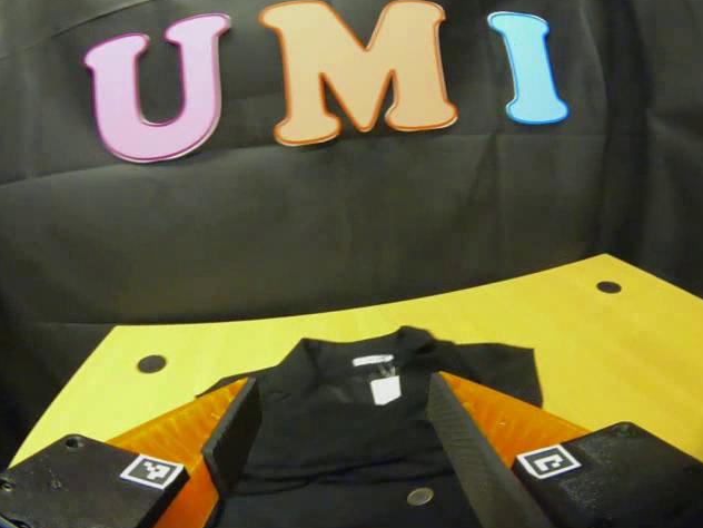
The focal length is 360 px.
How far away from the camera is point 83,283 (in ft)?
1.889

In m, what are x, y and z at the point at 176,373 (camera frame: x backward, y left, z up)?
(-0.466, 0.260, -0.198)

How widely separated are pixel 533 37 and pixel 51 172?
3.403 ft

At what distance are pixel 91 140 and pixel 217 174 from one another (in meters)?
0.279

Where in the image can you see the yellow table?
(625, 360)

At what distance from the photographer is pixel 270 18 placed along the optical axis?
44.8cm

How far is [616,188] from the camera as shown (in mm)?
658

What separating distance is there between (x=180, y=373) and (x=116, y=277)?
0.283 meters

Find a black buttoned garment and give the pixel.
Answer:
(337,450)

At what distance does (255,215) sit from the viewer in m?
0.590

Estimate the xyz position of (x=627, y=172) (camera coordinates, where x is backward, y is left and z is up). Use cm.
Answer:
(-63.8, -68.4, 22.2)

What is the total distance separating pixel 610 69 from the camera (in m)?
0.545

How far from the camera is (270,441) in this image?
1.064 feet

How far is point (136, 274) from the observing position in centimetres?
59.2

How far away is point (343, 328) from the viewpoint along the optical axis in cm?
59.0

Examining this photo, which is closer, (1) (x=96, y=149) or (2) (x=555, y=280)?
(1) (x=96, y=149)

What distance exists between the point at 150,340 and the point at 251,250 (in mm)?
272

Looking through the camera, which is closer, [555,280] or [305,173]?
[305,173]
